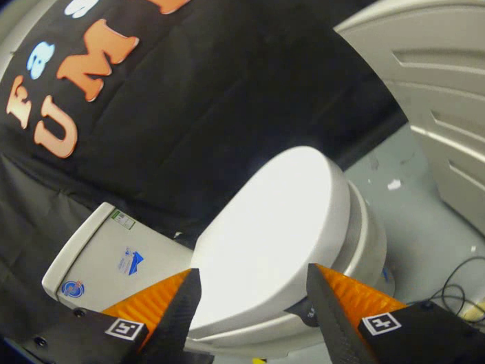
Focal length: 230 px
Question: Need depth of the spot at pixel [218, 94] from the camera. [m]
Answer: 0.916 metres.

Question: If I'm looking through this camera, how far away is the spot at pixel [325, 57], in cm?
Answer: 81.4 centimetres.

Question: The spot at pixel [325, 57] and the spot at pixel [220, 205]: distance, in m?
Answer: 1.044 metres.

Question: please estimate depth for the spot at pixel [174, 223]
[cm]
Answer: 133.7 centimetres.

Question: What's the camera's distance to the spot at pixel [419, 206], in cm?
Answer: 54.2 centimetres.

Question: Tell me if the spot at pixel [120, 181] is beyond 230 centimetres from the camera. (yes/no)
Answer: No.

